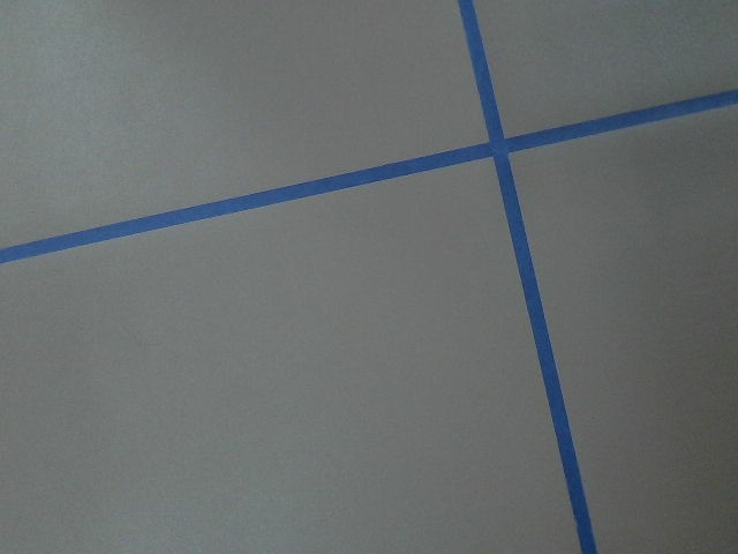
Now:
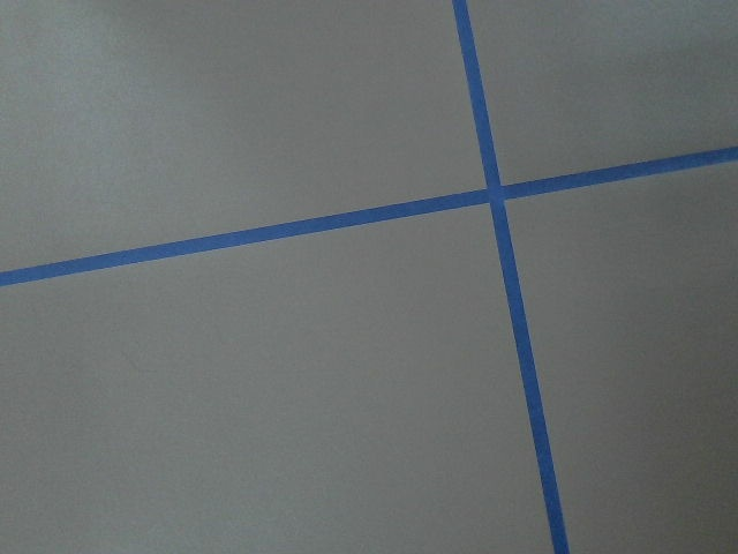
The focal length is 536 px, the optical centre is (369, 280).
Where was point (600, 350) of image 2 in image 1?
[611, 302]
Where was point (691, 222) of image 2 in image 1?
[699, 167]
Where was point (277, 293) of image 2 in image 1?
[279, 259]
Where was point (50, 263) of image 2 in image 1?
[42, 239]
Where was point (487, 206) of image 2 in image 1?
[490, 160]
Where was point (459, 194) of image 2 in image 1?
[461, 149]
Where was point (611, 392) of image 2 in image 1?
[625, 345]
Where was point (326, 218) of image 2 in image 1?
[326, 180]
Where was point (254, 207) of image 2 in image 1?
[250, 171]
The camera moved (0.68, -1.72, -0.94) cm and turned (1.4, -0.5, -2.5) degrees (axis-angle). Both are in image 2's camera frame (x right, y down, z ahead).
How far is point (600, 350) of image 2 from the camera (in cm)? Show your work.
In image 1: (611, 302)
Lens distortion: small
Corrected for the turn = (611, 302) rotated by (-1.4, 0.5, 2.5) degrees = (616, 326)
Disparity in y = 326 - 350 = -24 px
Pixels from centre = 326 - 280 = 46 px
Depth = (focal length * move down - pixels from centre * move ahead) / disparity = (536 * (-1.72) - 46 * (-0.94)) / (-24) = (-921.92 - (-43.24)) / (-24) = -878.68 / (-24) = 36.6 cm
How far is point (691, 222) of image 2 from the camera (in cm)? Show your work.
In image 1: (699, 167)
Lens distortion: small
Corrected for the turn = (699, 167) rotated by (-1.4, 0.5, 2.5) degrees = (708, 195)
Disparity in y = 195 - 222 = -27 px
Pixels from centre = 195 - 280 = -85 px
Depth = (focal length * move down - pixels from centre * move ahead) / disparity = (536 * (-1.72) - (-85) * (-0.94)) / (-27) = (-921.92 - 79.9) / (-27) = -1001.82 / (-27) = 37.1 cm
